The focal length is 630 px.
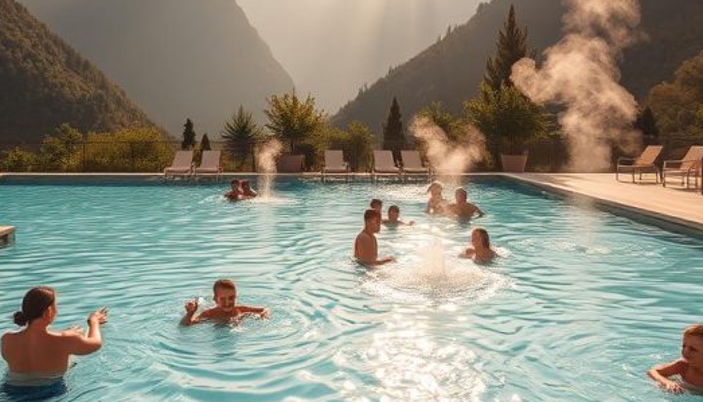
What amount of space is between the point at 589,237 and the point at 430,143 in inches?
462

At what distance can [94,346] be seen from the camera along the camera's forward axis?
16.6 feet

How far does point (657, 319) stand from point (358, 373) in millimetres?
3536

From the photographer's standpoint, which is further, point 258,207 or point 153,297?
point 258,207

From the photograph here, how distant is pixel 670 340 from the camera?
632 centimetres

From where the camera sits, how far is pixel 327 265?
923 centimetres

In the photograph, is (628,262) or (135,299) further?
(628,262)

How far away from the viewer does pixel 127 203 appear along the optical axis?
15248 millimetres

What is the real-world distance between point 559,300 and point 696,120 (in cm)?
2904

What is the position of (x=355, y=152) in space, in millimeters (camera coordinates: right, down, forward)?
(104, -1832, 23090)

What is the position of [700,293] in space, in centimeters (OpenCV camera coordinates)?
(420, 109, 792)

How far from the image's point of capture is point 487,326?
6.76m

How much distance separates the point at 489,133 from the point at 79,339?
17.9 meters

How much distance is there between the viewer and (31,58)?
6844 cm

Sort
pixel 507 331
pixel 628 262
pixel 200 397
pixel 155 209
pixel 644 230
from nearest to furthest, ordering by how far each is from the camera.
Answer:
1. pixel 200 397
2. pixel 507 331
3. pixel 628 262
4. pixel 644 230
5. pixel 155 209

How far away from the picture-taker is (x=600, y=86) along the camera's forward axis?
196 feet

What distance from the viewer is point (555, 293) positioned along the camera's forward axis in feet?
26.2

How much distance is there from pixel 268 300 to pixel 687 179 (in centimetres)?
1286

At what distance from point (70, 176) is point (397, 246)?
13.0 m

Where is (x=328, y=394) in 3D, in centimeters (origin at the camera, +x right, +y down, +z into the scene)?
(-20, 153, 513)

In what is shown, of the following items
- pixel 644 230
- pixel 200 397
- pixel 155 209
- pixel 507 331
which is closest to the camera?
pixel 200 397

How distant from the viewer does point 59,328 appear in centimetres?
668

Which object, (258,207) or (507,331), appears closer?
(507,331)
